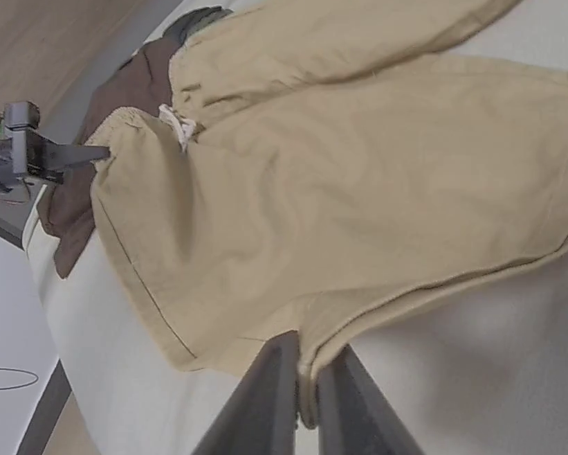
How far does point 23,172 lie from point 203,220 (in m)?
0.208

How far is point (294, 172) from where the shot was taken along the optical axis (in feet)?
0.897

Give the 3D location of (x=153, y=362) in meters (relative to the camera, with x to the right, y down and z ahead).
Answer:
(-0.106, 0.114, 0.289)

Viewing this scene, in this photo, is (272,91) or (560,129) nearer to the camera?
(560,129)

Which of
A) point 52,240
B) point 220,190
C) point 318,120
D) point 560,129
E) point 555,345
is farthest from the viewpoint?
point 52,240

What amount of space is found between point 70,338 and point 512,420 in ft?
1.460

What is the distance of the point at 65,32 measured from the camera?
800mm

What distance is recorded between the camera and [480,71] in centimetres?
20.4

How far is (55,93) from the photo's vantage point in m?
0.824

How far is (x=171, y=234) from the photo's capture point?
0.310 m

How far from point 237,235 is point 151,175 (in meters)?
0.122

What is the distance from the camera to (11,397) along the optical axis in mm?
961

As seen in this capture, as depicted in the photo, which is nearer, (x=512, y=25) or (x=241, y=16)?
(x=512, y=25)

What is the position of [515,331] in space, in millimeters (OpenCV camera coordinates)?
(102, 51, 144)

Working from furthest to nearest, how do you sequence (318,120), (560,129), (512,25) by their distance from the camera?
1. (318,120)
2. (512,25)
3. (560,129)

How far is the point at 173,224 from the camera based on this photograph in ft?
1.029

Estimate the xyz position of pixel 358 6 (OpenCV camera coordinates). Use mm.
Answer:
(76, -222, 315)

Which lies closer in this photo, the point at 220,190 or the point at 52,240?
the point at 220,190

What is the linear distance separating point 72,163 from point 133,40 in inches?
30.76

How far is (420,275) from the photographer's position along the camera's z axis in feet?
0.571

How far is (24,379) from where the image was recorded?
3.215 feet

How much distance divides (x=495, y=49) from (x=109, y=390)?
0.423m

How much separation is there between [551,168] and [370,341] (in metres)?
0.130
